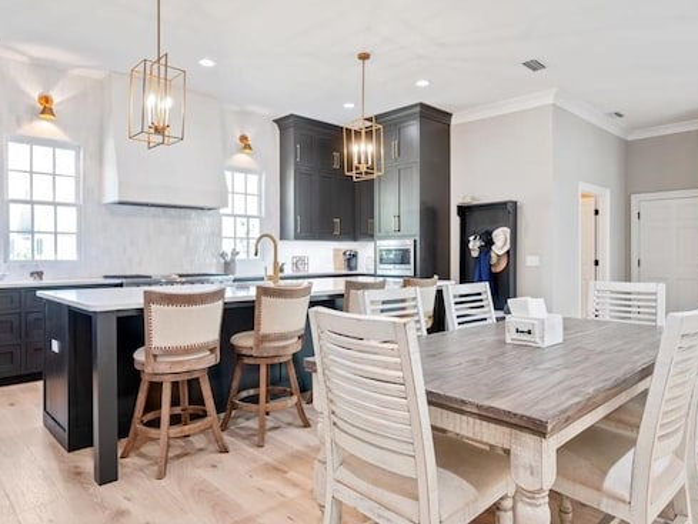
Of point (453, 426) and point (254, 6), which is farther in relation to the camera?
point (254, 6)

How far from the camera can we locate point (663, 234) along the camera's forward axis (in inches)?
258

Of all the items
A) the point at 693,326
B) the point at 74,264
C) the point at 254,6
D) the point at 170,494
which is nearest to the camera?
the point at 693,326

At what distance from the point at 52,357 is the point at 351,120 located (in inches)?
187

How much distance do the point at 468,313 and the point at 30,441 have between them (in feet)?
9.16

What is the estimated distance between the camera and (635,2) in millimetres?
3346

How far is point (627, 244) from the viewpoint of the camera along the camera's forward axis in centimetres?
688

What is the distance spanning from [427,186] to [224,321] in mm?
3493

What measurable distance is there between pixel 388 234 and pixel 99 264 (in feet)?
11.1

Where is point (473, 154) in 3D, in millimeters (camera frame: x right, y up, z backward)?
(1573, 1353, -6011)

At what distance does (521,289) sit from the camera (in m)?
5.56

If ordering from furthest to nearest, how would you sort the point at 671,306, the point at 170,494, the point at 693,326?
the point at 671,306
the point at 170,494
the point at 693,326

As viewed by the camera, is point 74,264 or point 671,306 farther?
point 671,306

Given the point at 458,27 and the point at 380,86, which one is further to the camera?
the point at 380,86

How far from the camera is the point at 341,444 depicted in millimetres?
1517

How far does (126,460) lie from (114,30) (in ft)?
10.8

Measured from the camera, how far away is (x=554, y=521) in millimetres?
2048

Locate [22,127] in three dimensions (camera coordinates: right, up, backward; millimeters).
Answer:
(-3158, 1300, -4754)

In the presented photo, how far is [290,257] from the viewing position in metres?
6.77

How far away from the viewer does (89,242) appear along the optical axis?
5115 mm

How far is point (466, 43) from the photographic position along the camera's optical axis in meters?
4.09

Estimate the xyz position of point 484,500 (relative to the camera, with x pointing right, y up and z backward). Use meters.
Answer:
(0.41, -0.72, -1.45)

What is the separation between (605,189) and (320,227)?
3.89 meters
